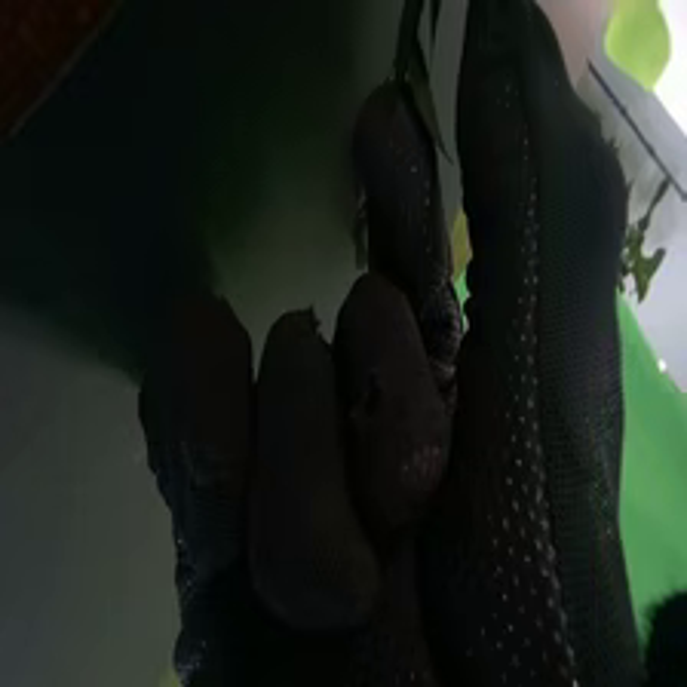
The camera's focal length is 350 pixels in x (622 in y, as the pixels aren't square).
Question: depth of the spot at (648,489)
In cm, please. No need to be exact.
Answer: I'd estimate 107 cm.

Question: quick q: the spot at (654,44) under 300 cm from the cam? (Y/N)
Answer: Y

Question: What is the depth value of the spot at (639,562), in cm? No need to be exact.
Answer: Around 103 cm.

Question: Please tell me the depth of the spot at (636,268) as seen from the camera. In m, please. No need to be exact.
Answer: 2.28 m or so.

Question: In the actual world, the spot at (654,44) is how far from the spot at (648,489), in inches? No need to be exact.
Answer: Looks like 72 in.

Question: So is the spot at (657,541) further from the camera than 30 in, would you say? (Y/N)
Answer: Y

